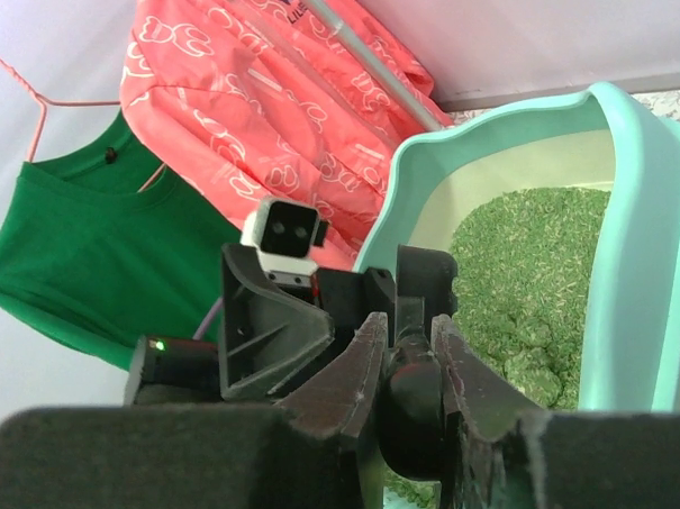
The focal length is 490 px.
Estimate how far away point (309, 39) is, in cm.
61.6
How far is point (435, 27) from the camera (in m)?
0.710
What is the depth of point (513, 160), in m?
0.558
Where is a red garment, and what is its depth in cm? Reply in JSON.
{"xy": [255, 106], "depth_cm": 53.3}
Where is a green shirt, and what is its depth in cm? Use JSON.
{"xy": [102, 265], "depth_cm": 50.6}
